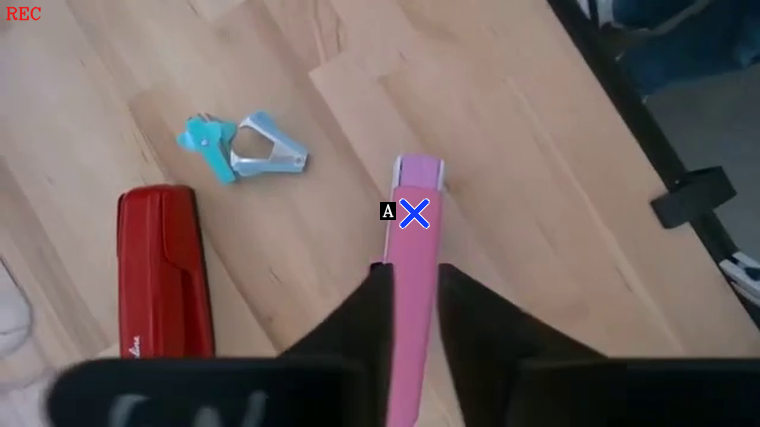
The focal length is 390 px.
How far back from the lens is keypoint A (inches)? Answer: around 9.9 in
